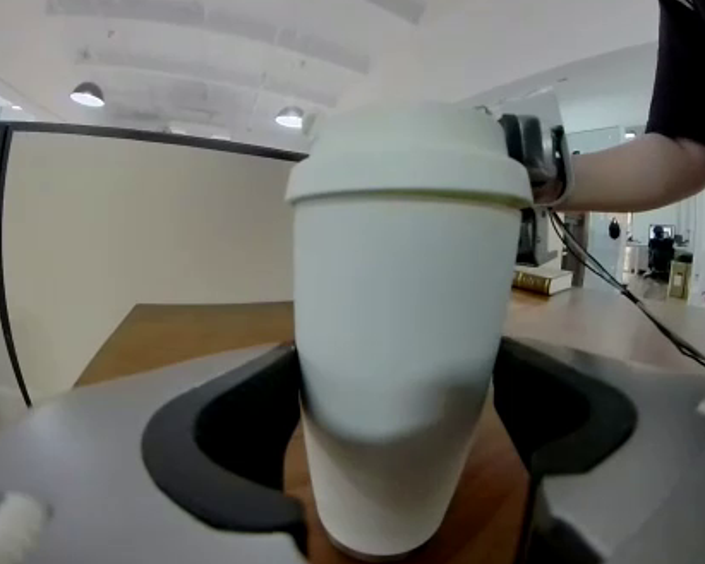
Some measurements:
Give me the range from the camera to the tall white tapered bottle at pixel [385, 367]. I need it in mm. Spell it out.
sixty-seven millimetres
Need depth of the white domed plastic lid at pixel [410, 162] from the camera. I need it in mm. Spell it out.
forty-eight millimetres
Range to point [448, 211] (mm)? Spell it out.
fifty-two millimetres
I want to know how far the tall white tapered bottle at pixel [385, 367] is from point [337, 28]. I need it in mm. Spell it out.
four thousand three hundred seventy-two millimetres
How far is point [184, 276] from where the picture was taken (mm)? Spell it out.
four hundred seventeen millimetres
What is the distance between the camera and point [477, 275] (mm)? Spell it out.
fifty-nine millimetres
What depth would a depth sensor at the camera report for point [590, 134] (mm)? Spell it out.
two thousand one hundred ninety-four millimetres
